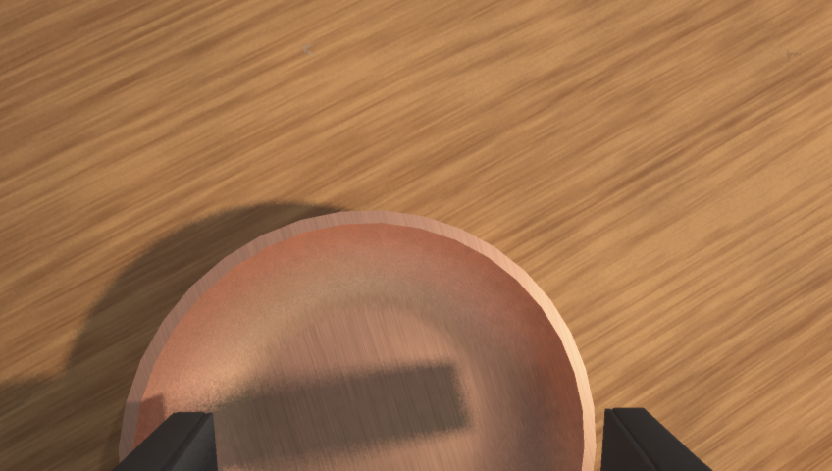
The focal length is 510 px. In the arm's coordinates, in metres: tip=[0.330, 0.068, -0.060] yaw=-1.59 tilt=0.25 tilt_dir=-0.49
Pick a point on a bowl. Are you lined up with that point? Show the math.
Bowl: at (370, 355)
Spot straight below the gripper: (398, 410)
Gap right in the image ≈ -0.007 m
Gap up in the image ≈ 0.015 m
Image right, in the arm's axes = (cos(yaw), sin(yaw)) = (cos(-1.59), sin(-1.59)) = (-0.019, -1.000)
Image up, in the arm's axes = (-sin(yaw), cos(yaw)) = (1.000, -0.019)
Move = gap right · image right + gap up · image up = -0.007 · (-0.019, -1.000) + 0.015 · (1.000, -0.019) = (0.015, 0.007) m
Goal = tip + move = (0.330, 0.068) + (0.015, 0.007) = (0.345, 0.075) m
Length of the move = √(0.015² + 0.007²) = 0.017 m
Lined up (within 0.02 m)? 0.017 < 0.02, so yes
